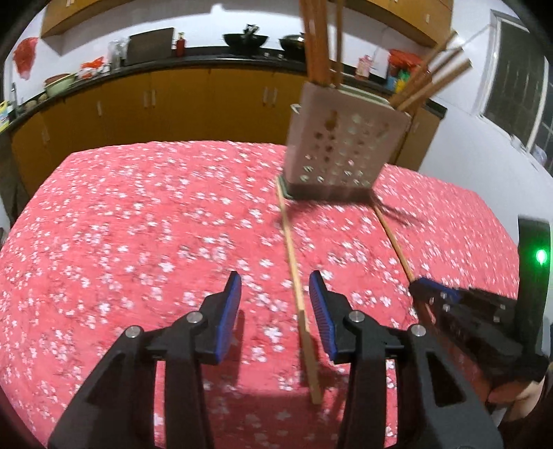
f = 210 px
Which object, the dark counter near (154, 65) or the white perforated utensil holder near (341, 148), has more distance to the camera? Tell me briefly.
The dark counter is further away.
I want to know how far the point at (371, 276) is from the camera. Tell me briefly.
Its depth is about 19.5 cm.
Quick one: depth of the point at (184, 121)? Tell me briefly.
The depth is 112.6 cm.
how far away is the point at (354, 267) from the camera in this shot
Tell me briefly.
Roughly 20.1 cm.
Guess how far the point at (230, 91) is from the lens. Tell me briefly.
Maybe 105.3 cm.
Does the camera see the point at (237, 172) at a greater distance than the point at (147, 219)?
yes
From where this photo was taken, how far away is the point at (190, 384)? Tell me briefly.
The camera is 4.7 cm from the point at (190, 384).
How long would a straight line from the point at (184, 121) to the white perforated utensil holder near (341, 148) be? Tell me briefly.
I get 125.1 cm.
